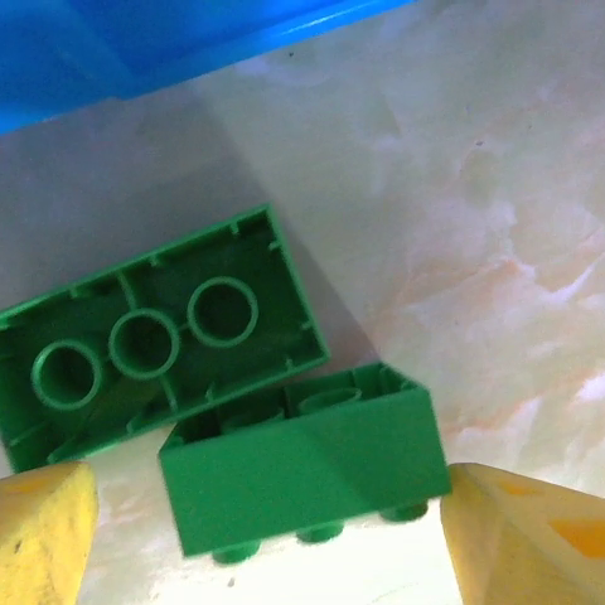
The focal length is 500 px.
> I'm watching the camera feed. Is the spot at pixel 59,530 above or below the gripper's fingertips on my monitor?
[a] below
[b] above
a
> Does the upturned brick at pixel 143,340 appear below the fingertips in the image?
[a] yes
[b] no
b
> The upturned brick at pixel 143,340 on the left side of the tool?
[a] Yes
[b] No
a
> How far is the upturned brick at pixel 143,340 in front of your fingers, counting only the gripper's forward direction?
0.7 in
